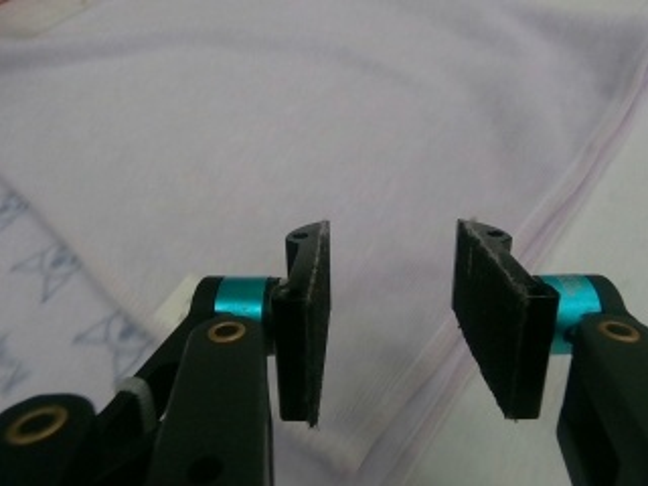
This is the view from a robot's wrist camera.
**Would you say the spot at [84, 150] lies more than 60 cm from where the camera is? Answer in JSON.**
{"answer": false}

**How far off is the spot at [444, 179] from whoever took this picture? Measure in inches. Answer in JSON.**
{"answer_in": 7.4}

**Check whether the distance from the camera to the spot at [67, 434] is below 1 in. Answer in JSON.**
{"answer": false}

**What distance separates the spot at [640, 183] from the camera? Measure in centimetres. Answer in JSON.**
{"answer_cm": 17.2}

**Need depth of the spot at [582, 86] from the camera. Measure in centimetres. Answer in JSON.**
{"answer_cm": 21.5}

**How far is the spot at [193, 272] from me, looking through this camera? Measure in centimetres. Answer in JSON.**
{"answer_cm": 17.7}

